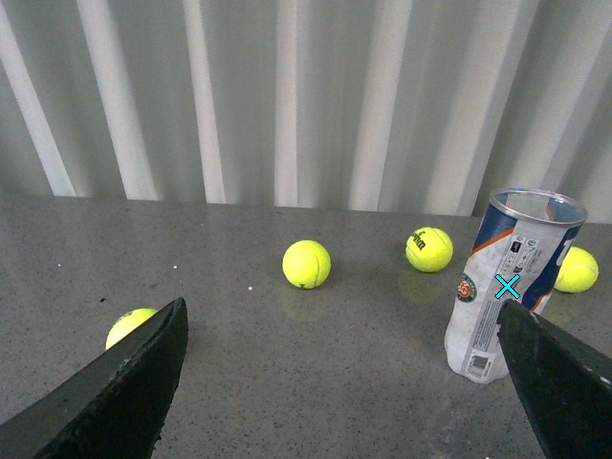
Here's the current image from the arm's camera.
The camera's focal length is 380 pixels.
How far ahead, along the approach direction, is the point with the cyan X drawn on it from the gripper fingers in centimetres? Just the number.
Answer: 19.8
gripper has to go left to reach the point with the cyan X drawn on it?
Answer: No.
